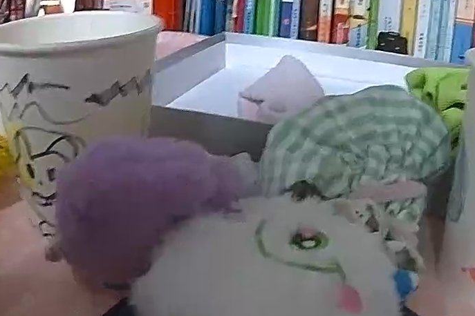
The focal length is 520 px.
[request] Based on this photo, what's the distance between the purple plush at (137, 194) and the white fluffy toy at (275, 297)? I need it in meters. A rough figure will do.
[reply] 0.06 m
[request] Jaw opening for the purple plush? I need it in meters. A rough figure will do.
[reply] 0.04 m
[request] Which one's further back, the purple plush or the white fluffy toy?
[reply] the purple plush
